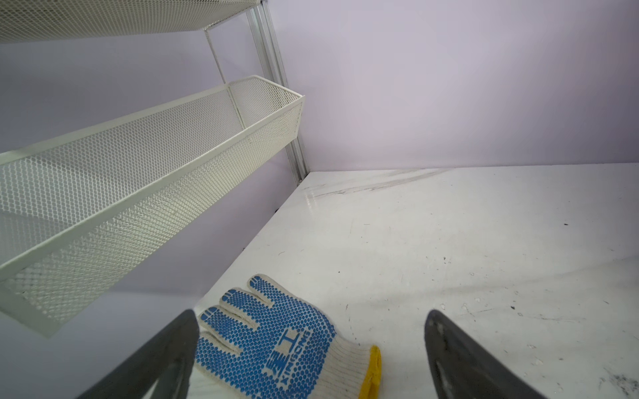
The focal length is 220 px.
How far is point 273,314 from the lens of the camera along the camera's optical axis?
264mm

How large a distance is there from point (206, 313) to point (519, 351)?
1.056 ft

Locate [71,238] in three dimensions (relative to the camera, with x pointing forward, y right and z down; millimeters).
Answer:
(125, -135, 22)

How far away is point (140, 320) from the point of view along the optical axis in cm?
28.5

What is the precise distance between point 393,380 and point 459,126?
40.3cm

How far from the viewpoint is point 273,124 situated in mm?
275

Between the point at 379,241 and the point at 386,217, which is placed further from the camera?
the point at 386,217

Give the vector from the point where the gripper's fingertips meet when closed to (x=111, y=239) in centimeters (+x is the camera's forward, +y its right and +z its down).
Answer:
(5.3, -13.2, -2.4)

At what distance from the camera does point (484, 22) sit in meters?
0.334

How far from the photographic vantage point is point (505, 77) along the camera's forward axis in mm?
354

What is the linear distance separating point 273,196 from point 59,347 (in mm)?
372

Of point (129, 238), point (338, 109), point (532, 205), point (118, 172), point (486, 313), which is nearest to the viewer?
point (129, 238)

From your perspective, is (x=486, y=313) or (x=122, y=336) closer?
(x=486, y=313)

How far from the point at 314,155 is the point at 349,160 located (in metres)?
0.094

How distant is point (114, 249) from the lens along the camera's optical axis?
153 mm

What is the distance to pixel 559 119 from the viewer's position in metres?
0.349

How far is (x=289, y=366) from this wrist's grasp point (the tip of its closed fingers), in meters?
0.156

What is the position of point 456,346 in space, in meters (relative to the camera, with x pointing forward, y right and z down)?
(0.076, 0.048, 0.048)

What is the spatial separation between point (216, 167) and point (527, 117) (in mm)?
475

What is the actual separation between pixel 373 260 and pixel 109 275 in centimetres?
26.2

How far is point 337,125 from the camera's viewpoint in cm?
51.7

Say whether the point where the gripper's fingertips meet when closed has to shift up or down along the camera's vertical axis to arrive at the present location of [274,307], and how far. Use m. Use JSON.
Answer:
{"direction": "down", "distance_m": 0.074}

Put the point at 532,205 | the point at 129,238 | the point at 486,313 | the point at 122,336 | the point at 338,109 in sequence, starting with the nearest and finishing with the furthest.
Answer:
the point at 129,238, the point at 486,313, the point at 122,336, the point at 532,205, the point at 338,109

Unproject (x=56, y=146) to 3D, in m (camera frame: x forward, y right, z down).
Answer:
(0.210, -0.241, -0.043)

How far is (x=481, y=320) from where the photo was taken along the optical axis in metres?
0.206

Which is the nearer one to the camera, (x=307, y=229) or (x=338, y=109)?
(x=307, y=229)

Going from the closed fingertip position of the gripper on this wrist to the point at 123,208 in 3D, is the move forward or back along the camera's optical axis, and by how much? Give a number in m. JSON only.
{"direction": "forward", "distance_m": 0.050}
